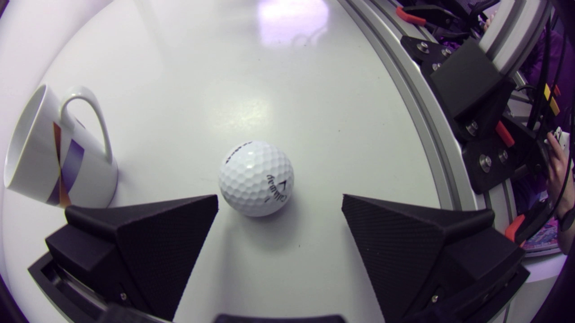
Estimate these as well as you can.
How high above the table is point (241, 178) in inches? Its height is 1.7 inches.
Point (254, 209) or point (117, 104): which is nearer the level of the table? It's point (117, 104).
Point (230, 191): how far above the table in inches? It's 1.5 inches up.
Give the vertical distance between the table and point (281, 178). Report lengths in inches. Its height is 1.5 inches.
